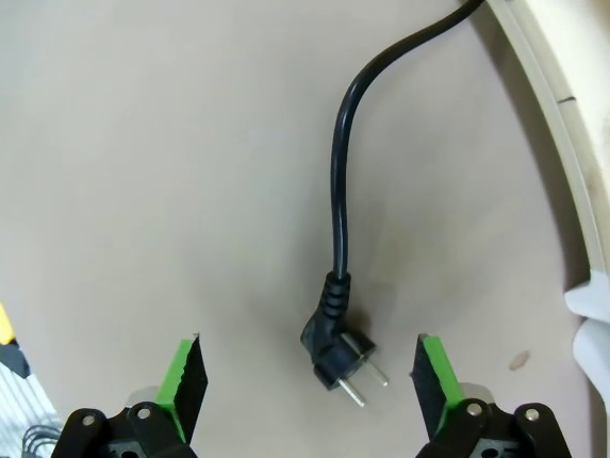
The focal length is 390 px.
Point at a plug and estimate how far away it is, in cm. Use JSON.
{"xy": [339, 348], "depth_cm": 19.5}
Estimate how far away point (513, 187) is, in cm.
19.7
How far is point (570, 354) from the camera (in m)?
0.207
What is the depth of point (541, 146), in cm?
19.0
